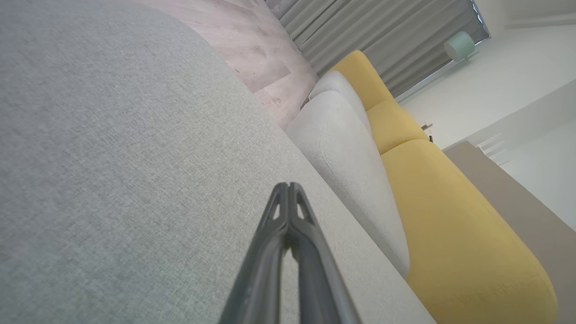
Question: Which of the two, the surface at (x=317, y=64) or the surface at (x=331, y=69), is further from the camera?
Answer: the surface at (x=317, y=64)

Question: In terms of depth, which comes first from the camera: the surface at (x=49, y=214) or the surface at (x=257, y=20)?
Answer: the surface at (x=49, y=214)

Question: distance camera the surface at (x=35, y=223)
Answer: 99mm

